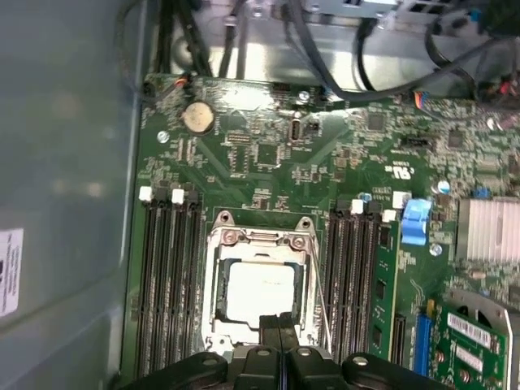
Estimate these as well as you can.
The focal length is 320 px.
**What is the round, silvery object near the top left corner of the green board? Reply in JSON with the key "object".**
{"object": "coin cell battery"}

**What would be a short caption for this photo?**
Gripper over a computer circuit board

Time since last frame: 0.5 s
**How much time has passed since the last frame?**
0.5 s

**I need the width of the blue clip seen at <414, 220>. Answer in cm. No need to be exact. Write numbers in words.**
Two centimetres

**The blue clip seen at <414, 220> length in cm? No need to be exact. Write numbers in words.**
Three centimetres

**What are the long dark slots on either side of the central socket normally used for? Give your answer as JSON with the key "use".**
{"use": "holding memory modules (RAM)"}

